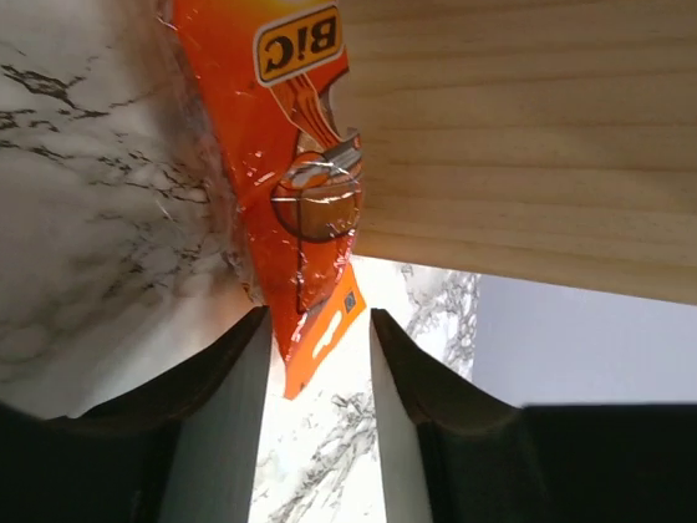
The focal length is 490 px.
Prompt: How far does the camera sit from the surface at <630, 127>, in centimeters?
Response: 15.7 cm.

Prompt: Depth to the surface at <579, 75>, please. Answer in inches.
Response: 6.4 in.

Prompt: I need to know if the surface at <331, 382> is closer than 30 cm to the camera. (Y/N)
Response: Y.

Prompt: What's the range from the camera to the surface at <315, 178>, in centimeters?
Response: 15.2 cm.

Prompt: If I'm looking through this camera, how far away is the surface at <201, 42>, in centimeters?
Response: 11.7 cm.

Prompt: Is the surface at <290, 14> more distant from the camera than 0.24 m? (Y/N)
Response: N.

